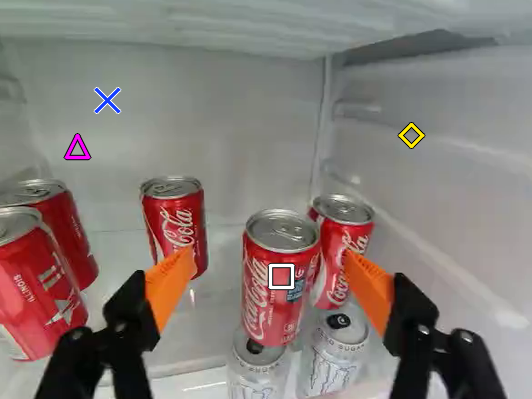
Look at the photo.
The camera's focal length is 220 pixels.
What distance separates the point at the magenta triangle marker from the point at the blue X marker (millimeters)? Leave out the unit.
71

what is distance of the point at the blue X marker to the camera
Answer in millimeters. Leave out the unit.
275

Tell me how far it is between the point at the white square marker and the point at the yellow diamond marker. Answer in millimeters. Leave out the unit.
171

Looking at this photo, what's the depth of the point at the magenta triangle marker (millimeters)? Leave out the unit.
284

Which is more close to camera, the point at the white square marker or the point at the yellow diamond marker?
point at the white square marker

